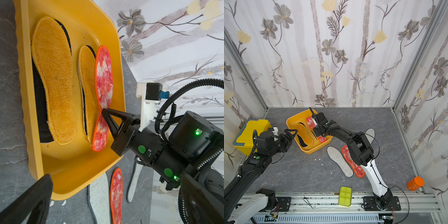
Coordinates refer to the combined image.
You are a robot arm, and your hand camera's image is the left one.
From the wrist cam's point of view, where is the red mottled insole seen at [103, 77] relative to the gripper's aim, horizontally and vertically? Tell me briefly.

I'd say 3.2 cm to the left and 2.3 cm up.

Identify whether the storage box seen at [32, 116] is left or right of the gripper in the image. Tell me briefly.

Left, I think.

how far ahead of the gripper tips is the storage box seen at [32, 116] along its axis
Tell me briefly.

Approx. 8.0 cm.

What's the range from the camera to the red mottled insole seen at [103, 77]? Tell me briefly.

The red mottled insole seen at [103, 77] sits about 28.8 cm away.

